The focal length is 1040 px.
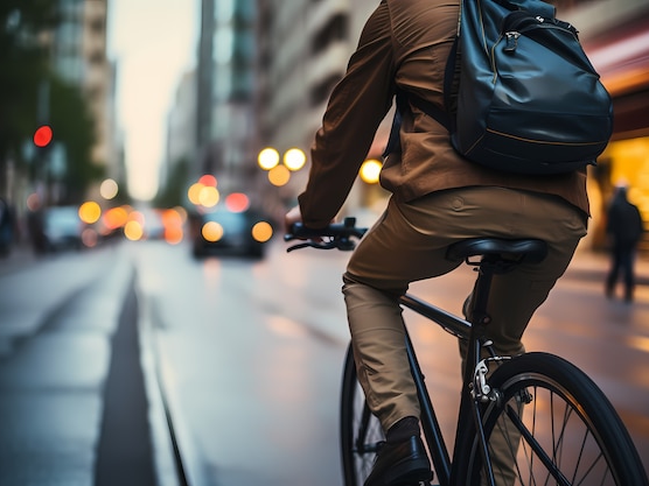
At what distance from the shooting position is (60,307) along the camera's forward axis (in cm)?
1210

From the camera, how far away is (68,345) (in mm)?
8122

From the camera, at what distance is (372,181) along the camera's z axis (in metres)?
13.2

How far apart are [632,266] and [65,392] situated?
10.5m

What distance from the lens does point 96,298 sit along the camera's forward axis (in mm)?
13561

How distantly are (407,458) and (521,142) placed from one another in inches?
30.4

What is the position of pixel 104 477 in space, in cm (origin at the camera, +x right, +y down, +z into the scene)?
(-84, 90, 400)

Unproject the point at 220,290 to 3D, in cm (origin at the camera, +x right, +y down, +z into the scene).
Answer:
(-154, 71, 1542)

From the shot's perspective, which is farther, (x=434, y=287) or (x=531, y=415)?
(x=434, y=287)

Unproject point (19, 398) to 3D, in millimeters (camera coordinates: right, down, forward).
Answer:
(-1683, 856, 5754)

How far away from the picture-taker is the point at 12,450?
446 cm

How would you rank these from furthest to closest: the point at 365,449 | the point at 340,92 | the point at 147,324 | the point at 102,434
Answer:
the point at 147,324 > the point at 102,434 > the point at 365,449 > the point at 340,92

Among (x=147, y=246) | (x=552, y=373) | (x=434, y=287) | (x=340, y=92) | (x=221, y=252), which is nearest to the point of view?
(x=552, y=373)

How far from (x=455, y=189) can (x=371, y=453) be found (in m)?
1.14

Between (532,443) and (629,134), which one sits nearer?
(532,443)

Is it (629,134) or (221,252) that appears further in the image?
(221,252)

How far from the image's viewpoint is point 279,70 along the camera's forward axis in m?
79.9

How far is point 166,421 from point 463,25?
3.39 m

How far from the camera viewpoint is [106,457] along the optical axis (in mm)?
4346

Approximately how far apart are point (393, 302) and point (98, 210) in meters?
46.6

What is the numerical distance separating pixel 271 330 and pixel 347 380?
6.61 meters

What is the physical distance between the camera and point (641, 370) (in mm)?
7132

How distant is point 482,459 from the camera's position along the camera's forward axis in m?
2.31
